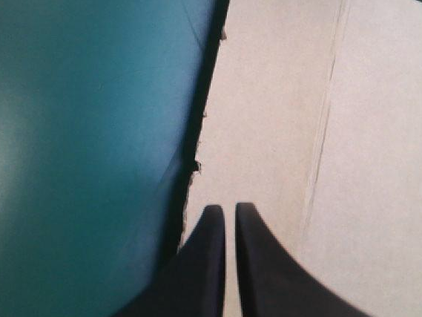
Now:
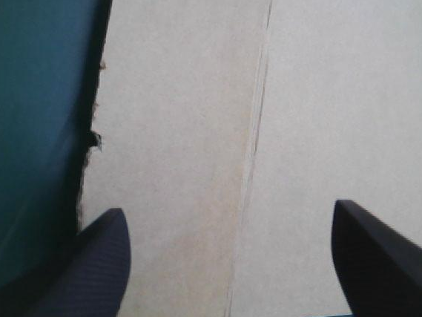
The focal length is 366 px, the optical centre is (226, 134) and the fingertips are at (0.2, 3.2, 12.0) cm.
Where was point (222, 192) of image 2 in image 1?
[286, 212]
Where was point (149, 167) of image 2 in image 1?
[232, 188]
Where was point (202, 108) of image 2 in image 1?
[273, 144]
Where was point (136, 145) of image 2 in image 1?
[223, 172]
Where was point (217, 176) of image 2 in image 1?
[283, 198]
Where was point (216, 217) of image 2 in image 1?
[281, 232]
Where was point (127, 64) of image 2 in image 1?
[221, 113]
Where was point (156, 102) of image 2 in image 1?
[239, 140]
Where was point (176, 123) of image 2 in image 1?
[253, 156]
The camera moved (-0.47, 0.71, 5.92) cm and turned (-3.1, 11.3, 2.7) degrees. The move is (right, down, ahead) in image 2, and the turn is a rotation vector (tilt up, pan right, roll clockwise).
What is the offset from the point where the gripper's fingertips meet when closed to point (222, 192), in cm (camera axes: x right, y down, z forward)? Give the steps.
Same point in image 1: (286, 212)
Lens distortion: small
Corrected for the turn = (286, 212) rotated by (3.1, -11.3, -2.7) degrees = (216, 189)
Disparity in x = 216 - 222 = -6 px, too small to triangulate
Depth by eye ~ 20.6 cm
Right of the camera = (x - centre x) * depth / focal length = (222 - 226) * 20.6 / 366 = -0.2 cm
Down from the camera = (y - centre y) * depth / focal length = (192 - 134) * 20.6 / 366 = 3.3 cm
Offset = (right, down, depth) - fingertips = (-0.2, 3.3, 20.6) - (0.2, 3.2, 12.0) = (-0.4, 0.1, 8.6) cm
Between the fingers? no
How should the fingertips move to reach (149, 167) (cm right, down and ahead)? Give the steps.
Same point in image 1: (232, 188)
Lens distortion: small
Corrected for the turn = (232, 188) rotated by (3.1, -11.3, -2.7) degrees = (161, 170)
Disparity in x = 161 - 149 = 12 px
Pixels from centre = 161 - 226 = -65 px
Depth = (focal length * move right - pixels from centre * move ahead) / disparity = (366 * (-0.47) - (-65) * 5.92) / 12 = (-172.02 - (-384.8)) / 12 = 212.78 / 12 = 17.7 cm
Right of the camera = (x - centre x) * depth / focal length = (149 - 226) * 17.7 / 366 = -3.7 cm
Down from the camera = (y - centre y) * depth / focal length = (167 - 134) * 17.7 / 366 = 1.6 cm
Offset = (right, down, depth) - fingertips = (-3.7, 1.6, 17.7) - (0.2, 3.2, 12.0) = (-3.9, -1.6, 5.7) cm
Between the fingers? no
